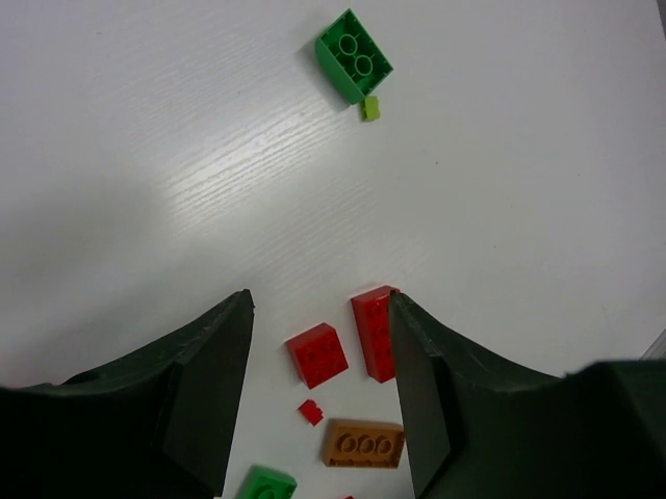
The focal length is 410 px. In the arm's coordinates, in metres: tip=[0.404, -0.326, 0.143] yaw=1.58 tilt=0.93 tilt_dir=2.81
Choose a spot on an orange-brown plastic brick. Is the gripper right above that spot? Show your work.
Orange-brown plastic brick: pixel (355, 444)
Going straight down, the gripper lands at: (245, 275)
Gap right in the picture ≈ 0.081 m
Gap up in the picture ≈ -0.130 m
Picture right, in the arm's axes = (cos(yaw), sin(yaw)) = (cos(1.58), sin(1.58)) = (-0.009, 1.000)
Picture up, in the arm's axes = (-sin(yaw), cos(yaw)) = (-1.000, -0.009)
Move = gap right × picture right + gap up × picture up = 0.081 × (-0.009, 1.000) + (-0.130) × (-1.000, -0.009) = (0.129, 0.082) m
Goal = tip + move = (0.404, -0.326) + (0.129, 0.082) = (0.533, -0.244) m
Distance to move = √(0.129² + 0.082²) = 0.153 m
Lined up (within 0.02 m)? 0.153 ≥ 0.02, so no
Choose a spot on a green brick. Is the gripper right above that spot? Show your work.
Green brick: pixel (355, 64)
Going straight down, the gripper lands at: (245, 275)
Gap right in the picture ≈ 0.066 m
Gap up in the picture ≈ 0.135 m
Picture right, in the arm's axes = (cos(yaw), sin(yaw)) = (cos(1.58), sin(1.58)) = (-0.009, 1.000)
Picture up, in the arm's axes = (-sin(yaw), cos(yaw)) = (-1.000, -0.009)
Move = gap right × picture right + gap up × picture up = 0.066 × (-0.009, 1.000) + 0.135 × (-1.000, -0.009) = (-0.136, 0.065) m
Goal = tip + move = (0.404, -0.326) + (-0.136, 0.065) = (0.268, -0.261) m
Distance to move = √((-0.136)² + 0.065²) = 0.151 m
Lined up (within 0.02 m)? 0.151 ≥ 0.02, so no
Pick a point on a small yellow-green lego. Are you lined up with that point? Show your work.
Small yellow-green lego: pixel (370, 103)
Going straight down, the gripper lands at: (245, 275)
Gap right in the picture ≈ 0.087 m
Gap up in the picture ≈ 0.119 m
Picture right, in the arm's axes = (cos(yaw), sin(yaw)) = (cos(1.58), sin(1.58)) = (-0.009, 1.000)
Picture up, in the arm's axes = (-sin(yaw), cos(yaw)) = (-1.000, -0.009)
Move = gap right × picture right + gap up × picture up = 0.087 × (-0.009, 1.000) + 0.119 × (-1.000, -0.009) = (-0.120, 0.086) m
Goal = tip + move = (0.404, -0.326) + (-0.120, 0.086) = (0.284, -0.240) m
Distance to move = √((-0.120)² + 0.086²) = 0.148 m
Lined up (within 0.02 m)? 0.148 ≥ 0.02, so no
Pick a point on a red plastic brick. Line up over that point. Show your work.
Red plastic brick: pixel (317, 356)
Going straight down, the gripper lands at: (245, 275)
Gap right in the picture ≈ 0.045 m
Gap up in the picture ≈ -0.054 m
Picture right, in the arm's axes = (cos(yaw), sin(yaw)) = (cos(1.58), sin(1.58)) = (-0.009, 1.000)
Picture up, in the arm's axes = (-sin(yaw), cos(yaw)) = (-1.000, -0.009)
Move = gap right × picture right + gap up × picture up = 0.045 × (-0.009, 1.000) + (-0.054) × (-1.000, -0.009) = (0.054, 0.045) m
Goal = tip + move = (0.404, -0.326) + (0.054, 0.045) = (0.458, -0.281) m
Distance to move = √(0.054² + 0.045²) = 0.070 m
Lined up already (within 0.02 m)? 0.070 ≥ 0.02, so no
